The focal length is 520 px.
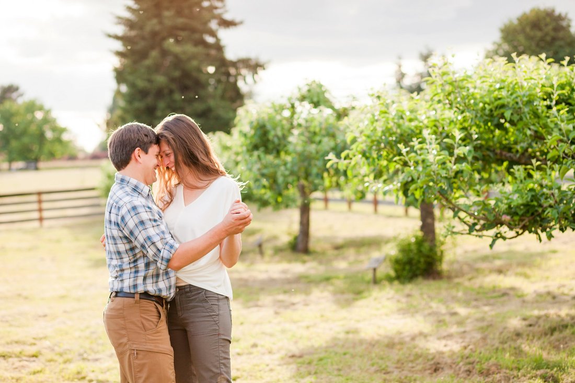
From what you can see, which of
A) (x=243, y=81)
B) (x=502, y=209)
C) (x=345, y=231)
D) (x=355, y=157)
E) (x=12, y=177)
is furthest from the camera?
(x=12, y=177)

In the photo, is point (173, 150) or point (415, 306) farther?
point (415, 306)

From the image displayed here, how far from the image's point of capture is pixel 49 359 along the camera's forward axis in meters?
5.51

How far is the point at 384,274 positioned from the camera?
960cm

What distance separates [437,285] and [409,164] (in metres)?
4.08

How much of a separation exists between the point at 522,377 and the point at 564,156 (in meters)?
1.89

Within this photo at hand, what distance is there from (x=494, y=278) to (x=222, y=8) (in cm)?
2326

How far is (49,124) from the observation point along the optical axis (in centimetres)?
6203

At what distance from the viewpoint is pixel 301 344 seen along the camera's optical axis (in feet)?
19.6

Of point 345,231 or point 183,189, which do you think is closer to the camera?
point 183,189

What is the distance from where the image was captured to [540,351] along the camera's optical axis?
15.7 ft

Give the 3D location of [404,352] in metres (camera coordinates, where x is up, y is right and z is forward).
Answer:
(-1.66, 1.21, 5.36)

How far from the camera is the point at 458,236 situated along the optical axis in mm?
11891

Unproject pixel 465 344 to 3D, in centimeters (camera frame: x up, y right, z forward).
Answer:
(-158, 183, 536)

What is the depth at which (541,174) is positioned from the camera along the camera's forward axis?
167 inches

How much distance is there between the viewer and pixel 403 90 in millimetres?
6582

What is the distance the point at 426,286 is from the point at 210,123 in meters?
18.3

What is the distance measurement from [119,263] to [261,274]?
830 centimetres

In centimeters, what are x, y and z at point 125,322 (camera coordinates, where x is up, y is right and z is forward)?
(-66, -81, 261)

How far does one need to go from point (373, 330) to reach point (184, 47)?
2025cm

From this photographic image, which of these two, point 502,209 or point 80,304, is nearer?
point 502,209

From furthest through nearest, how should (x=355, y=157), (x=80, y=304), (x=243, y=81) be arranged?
(x=243, y=81), (x=80, y=304), (x=355, y=157)

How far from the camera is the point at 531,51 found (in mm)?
13578
